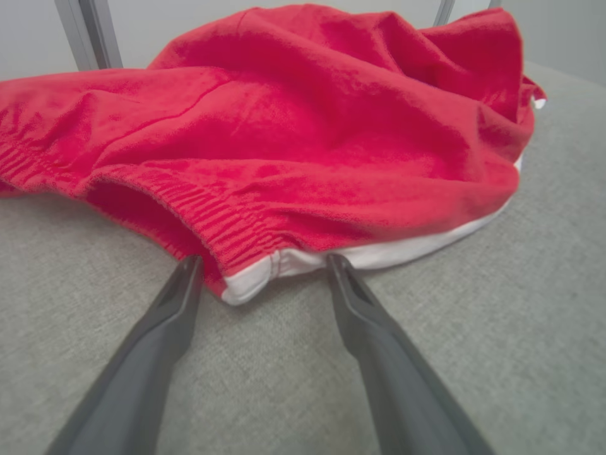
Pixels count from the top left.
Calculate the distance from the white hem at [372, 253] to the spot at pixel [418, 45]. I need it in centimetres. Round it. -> 13 cm
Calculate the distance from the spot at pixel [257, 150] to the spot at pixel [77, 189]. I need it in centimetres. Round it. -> 7 cm
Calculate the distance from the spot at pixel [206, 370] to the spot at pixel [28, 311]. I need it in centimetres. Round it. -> 6 cm
